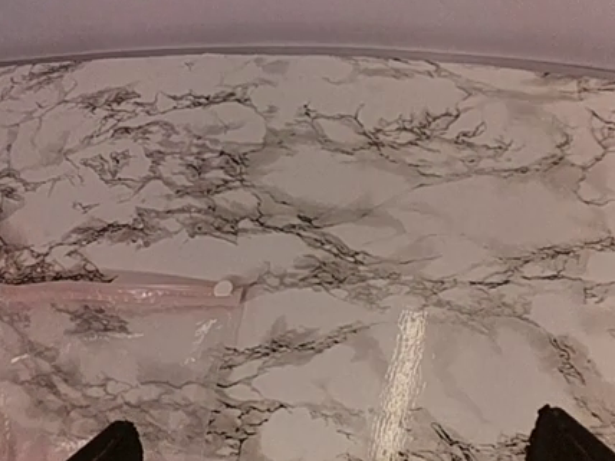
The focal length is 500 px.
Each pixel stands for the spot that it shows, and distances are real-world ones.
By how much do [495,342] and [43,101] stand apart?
23.76 inches

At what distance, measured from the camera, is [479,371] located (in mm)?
324

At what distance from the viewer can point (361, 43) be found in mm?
505

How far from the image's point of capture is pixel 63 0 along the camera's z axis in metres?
0.546

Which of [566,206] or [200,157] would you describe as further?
[200,157]

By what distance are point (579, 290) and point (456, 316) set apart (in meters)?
0.098

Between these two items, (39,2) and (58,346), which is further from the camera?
(39,2)

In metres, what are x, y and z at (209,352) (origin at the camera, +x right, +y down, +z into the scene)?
(-0.077, 0.096, 0.376)

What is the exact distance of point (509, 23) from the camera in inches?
16.67

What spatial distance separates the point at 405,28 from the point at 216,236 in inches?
11.01

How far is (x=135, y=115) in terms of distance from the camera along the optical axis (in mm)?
521

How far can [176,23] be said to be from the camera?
545mm

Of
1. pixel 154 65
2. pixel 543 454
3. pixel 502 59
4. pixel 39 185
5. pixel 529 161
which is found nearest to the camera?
pixel 543 454

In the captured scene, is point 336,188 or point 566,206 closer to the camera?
point 566,206

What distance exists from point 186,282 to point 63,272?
14.0 centimetres

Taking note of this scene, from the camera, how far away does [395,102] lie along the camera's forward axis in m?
0.446

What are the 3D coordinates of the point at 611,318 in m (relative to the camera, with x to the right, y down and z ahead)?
(0.223, 0.068, 0.315)

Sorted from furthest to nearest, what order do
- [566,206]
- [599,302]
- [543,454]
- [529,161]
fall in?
[529,161] > [566,206] > [599,302] > [543,454]

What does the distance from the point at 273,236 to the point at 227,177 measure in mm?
80

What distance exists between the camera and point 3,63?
0.687 metres

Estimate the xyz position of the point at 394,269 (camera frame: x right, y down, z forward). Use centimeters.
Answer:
(6.6, 3.0, 37.4)

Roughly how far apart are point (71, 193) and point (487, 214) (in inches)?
16.29

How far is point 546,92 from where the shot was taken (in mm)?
415
